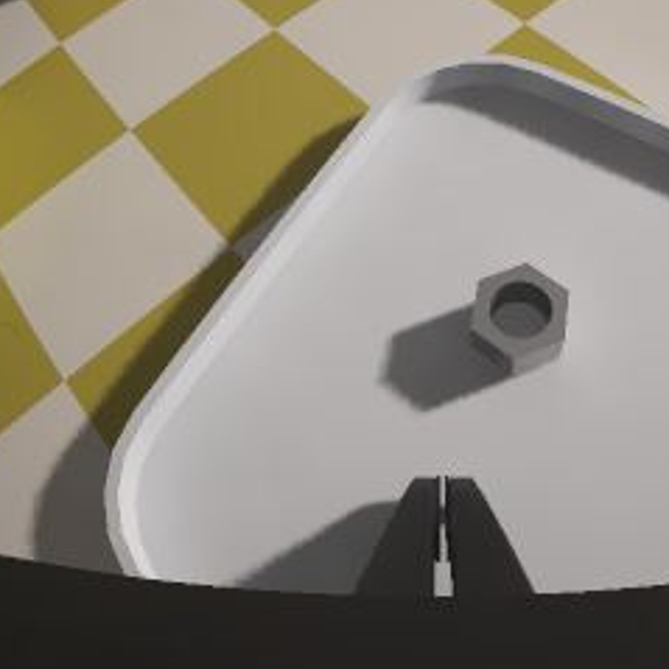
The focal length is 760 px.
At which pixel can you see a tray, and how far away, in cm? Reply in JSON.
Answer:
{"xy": [606, 457], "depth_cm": 12.4}

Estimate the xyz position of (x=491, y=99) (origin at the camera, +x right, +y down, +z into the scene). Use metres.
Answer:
(0.034, -0.051, 0.157)

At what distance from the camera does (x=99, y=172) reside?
16.9 cm

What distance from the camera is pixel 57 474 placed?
142mm

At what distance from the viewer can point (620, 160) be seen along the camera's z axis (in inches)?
5.73

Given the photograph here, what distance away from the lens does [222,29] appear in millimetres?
182

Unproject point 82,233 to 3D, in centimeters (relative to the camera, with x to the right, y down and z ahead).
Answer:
(-5.6, -2.1, 16.3)

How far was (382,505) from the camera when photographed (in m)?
0.13

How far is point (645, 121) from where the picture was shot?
0.464 ft

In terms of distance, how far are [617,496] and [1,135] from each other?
0.538 ft

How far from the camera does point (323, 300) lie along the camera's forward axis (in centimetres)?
14.4

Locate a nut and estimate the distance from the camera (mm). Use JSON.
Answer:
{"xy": [519, 292], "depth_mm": 134}

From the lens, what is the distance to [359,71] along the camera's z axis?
169 mm
